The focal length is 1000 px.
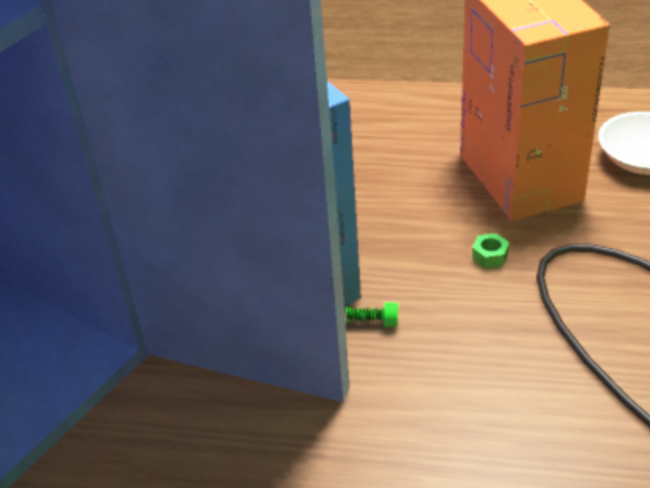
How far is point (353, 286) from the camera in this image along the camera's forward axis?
77.0 centimetres

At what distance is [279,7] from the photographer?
51.0cm

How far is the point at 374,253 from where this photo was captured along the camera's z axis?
824 mm

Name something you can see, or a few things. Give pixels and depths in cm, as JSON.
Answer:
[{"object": "nut", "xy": [485, 250], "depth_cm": 81.6}, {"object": "bowl", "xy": [647, 142], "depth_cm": 90.7}, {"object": "bolt", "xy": [376, 314], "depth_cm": 75.3}, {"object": "box", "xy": [530, 91], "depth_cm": 76.1}]

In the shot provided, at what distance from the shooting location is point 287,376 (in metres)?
0.707

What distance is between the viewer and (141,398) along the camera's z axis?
72.2 cm

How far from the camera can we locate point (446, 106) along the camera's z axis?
97.8cm

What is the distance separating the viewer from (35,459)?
0.684 meters
